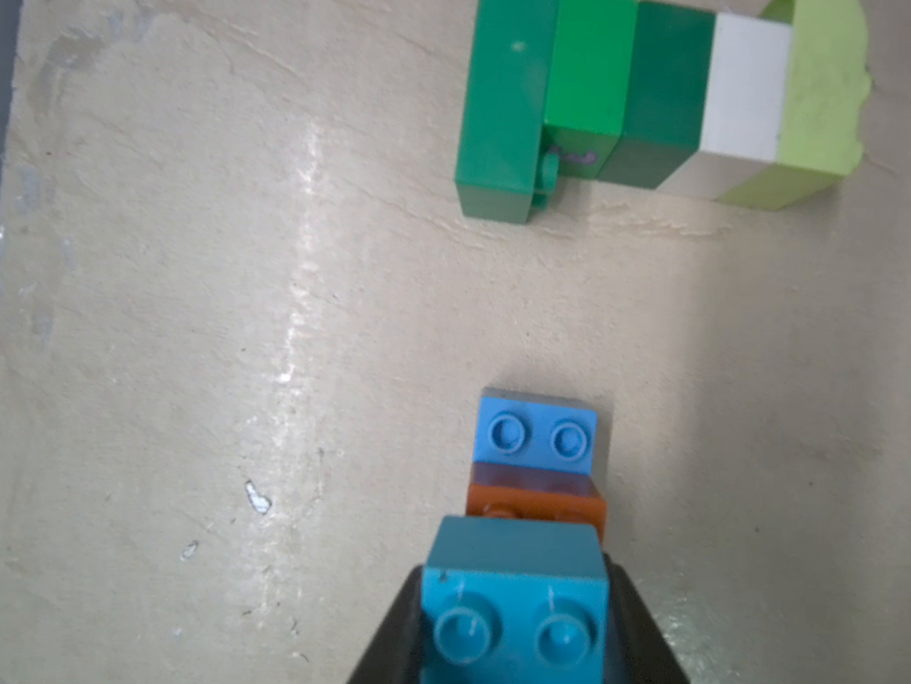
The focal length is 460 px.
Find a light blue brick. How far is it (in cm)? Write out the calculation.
Location: (513, 596)
Opposite edges: (427, 633), (605, 641)
Size in the image = √((605 - 427)² + (641 - 633)²) = 178 px
Real size ≈ 3.0 cm
Depth = focal length · real size / size in the image = 460 · 3.0 / 178 = 7.8 cm
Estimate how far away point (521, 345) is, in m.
0.141
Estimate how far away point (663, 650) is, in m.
0.072
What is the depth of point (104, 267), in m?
0.134
